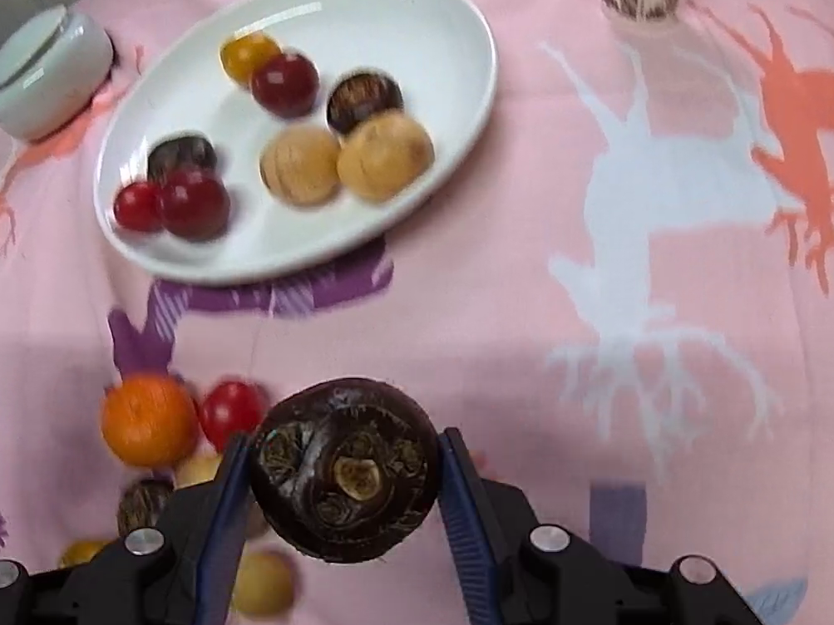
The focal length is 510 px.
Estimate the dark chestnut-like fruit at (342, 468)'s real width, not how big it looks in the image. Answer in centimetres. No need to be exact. 4
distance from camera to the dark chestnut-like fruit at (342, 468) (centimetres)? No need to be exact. 10
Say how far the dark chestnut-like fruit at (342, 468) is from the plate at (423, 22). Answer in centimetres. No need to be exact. 29
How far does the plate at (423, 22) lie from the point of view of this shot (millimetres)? 283
